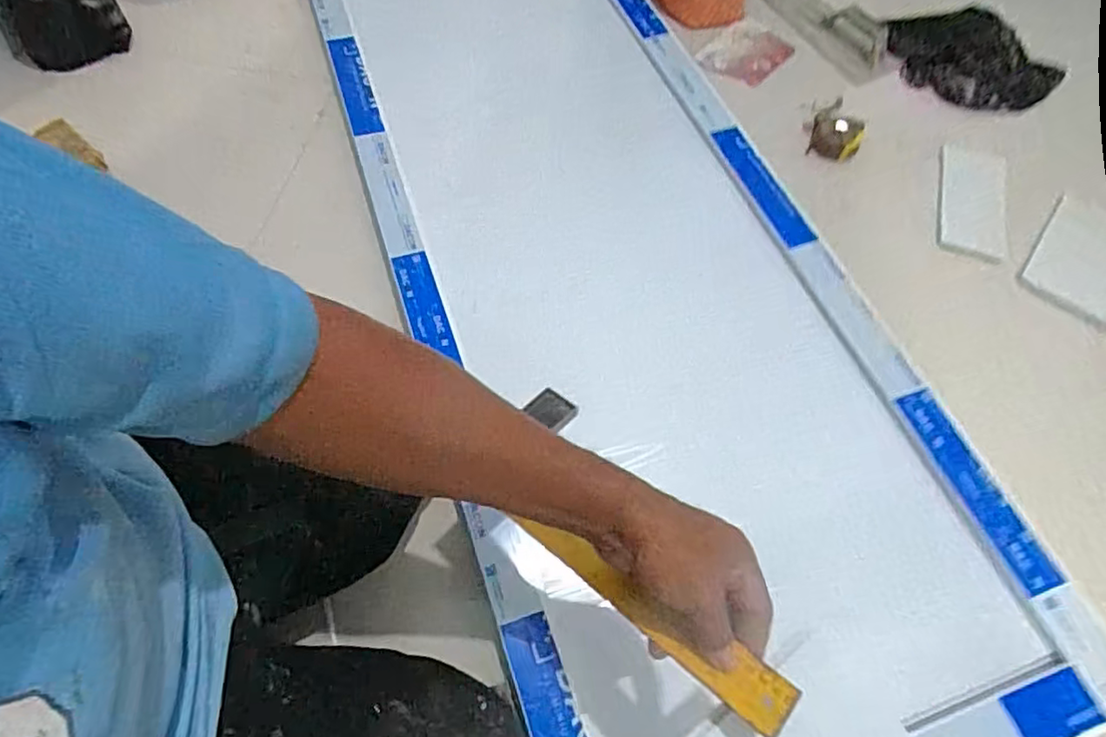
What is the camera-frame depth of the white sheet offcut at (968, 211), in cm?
92.8
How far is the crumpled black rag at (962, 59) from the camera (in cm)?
105.6
